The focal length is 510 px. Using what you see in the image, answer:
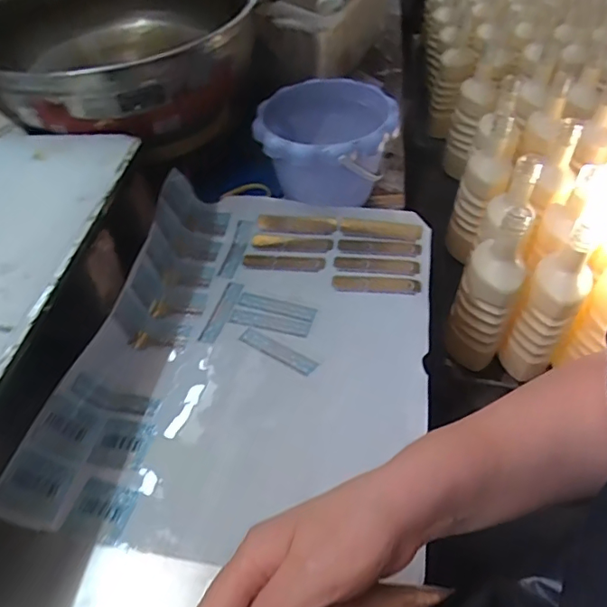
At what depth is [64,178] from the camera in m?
0.470

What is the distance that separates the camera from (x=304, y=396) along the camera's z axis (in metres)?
0.457

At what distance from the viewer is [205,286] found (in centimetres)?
55.4

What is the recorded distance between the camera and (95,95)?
0.483 metres

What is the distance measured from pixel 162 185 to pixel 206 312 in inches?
6.19

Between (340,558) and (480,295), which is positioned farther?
(480,295)

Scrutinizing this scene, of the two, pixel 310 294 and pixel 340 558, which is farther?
pixel 310 294

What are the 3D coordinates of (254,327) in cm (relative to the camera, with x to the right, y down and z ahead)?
(-4.9, 2.4, 50.8)

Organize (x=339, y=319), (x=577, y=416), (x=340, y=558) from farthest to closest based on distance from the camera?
(x=339, y=319)
(x=577, y=416)
(x=340, y=558)

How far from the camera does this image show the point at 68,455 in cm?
42.2

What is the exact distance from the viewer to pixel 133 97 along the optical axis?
1.618ft

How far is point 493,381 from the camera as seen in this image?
2.441 ft

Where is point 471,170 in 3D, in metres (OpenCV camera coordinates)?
(0.259, -0.206, 0.789)

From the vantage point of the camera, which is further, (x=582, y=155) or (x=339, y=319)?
(x=582, y=155)

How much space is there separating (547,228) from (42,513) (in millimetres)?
726

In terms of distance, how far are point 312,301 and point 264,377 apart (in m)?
0.102

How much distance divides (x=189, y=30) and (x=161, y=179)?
232mm

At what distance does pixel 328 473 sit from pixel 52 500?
0.725 feet

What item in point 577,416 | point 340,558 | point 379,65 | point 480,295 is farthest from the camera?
point 379,65

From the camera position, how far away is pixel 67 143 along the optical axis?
0.494m

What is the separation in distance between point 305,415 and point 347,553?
0.198 meters

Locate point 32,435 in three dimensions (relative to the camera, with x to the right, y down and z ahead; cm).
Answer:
(-21.9, 10.7, 41.3)

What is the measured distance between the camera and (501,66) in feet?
3.931
